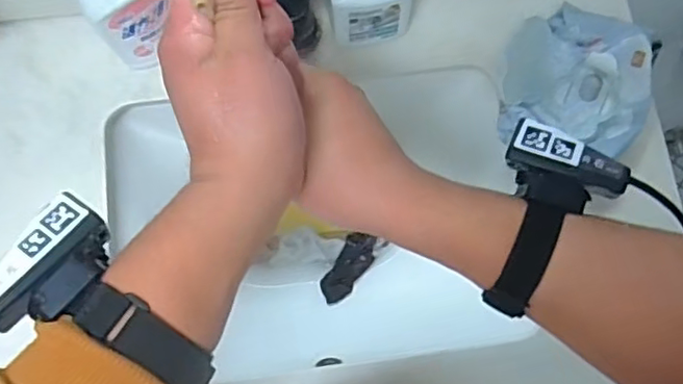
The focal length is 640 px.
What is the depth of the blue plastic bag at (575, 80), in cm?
69.6
